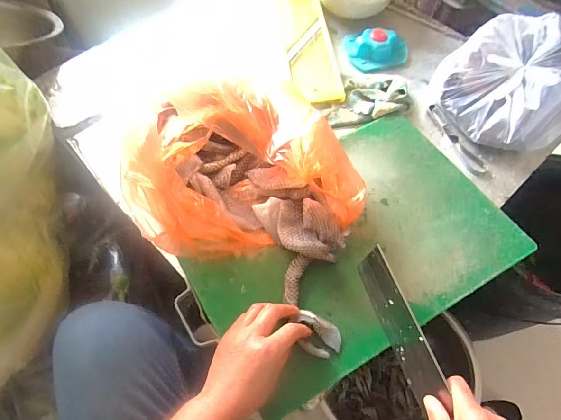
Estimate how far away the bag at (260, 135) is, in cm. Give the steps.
Endpoints: (121, 184), (365, 184)
Physical span ≈ 33.9 cm
Apparent span = 365 - 121 = 244 px
Focal length ≈ 350 px
Depth = focal length · physical span / apparent span = 350 · 33.9 / 244 = 48.6 cm
